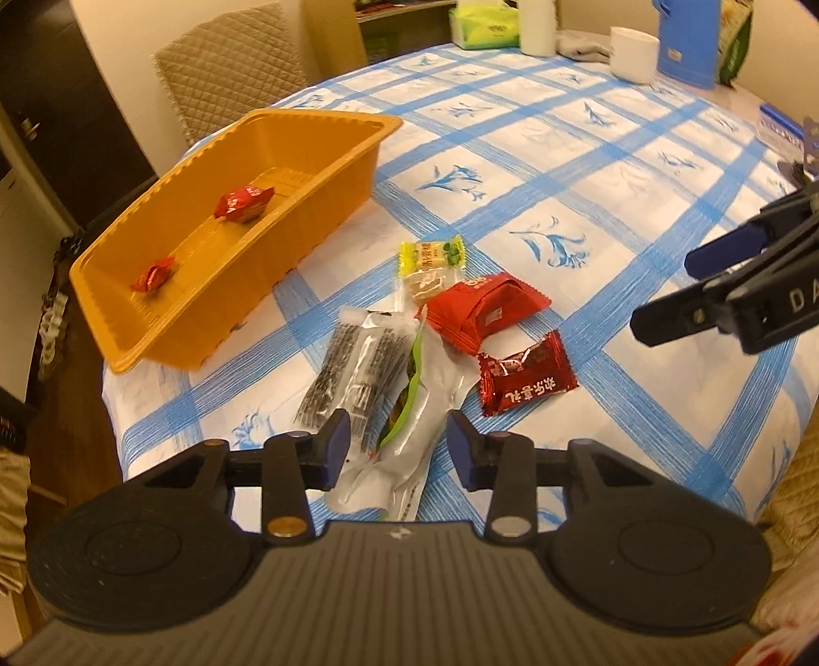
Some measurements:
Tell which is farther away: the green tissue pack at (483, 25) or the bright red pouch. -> the green tissue pack
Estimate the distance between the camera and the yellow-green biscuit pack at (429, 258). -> 9.8 in
